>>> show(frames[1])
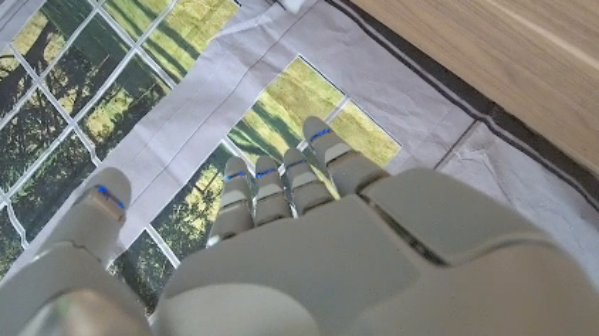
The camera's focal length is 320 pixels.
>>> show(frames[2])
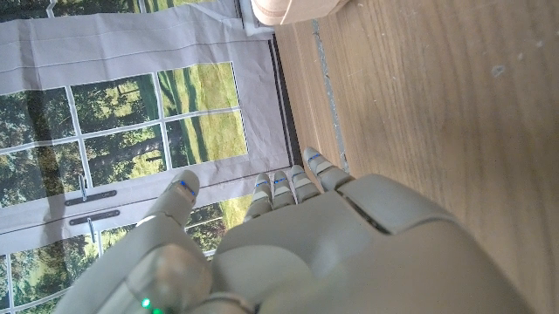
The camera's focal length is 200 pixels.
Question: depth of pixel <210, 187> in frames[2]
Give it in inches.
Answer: roughly 19.7 inches

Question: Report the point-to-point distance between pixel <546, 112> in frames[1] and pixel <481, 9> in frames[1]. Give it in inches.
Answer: roughly 7.0 inches

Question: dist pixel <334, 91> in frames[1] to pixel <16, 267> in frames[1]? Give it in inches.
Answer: roughly 26.2 inches

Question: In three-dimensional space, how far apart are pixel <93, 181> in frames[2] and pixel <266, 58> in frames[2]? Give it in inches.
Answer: roughly 20.9 inches

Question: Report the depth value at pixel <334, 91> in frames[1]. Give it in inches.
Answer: roughly 21.9 inches

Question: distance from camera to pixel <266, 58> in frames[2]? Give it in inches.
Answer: roughly 21.5 inches

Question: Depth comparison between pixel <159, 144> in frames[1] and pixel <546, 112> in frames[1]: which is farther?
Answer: pixel <159, 144> in frames[1]

